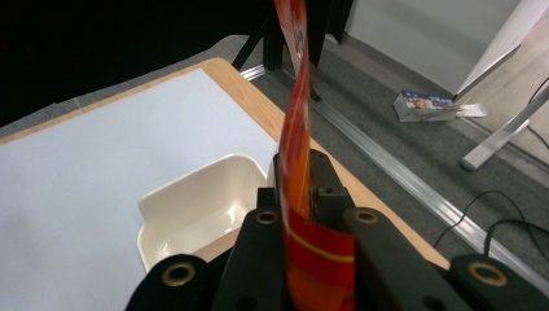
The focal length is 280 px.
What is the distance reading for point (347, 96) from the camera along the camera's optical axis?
1488 millimetres

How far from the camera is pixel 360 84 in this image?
1.548 meters

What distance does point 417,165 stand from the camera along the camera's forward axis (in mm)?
1223

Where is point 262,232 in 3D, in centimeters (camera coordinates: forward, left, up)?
(6.9, 0.3, -1.9)

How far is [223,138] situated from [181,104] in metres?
0.107

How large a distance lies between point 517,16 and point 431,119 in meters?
0.514

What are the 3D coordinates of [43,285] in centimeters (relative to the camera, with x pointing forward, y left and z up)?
(30.4, 25.1, -14.2)

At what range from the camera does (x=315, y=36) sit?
125.8 cm

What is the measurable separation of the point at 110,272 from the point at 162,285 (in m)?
0.325

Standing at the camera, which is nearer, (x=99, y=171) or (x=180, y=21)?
(x=99, y=171)

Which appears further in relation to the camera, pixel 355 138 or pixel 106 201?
pixel 355 138

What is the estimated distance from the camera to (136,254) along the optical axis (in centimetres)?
32.7

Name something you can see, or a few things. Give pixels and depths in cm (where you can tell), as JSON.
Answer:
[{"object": "bag", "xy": [299, 136]}, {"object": "tray", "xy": [156, 204], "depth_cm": 28.3}]

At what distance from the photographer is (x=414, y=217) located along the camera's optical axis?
1073mm

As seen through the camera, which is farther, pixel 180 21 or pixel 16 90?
pixel 180 21

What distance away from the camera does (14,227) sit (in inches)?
13.44

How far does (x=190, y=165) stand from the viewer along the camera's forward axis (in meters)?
0.406
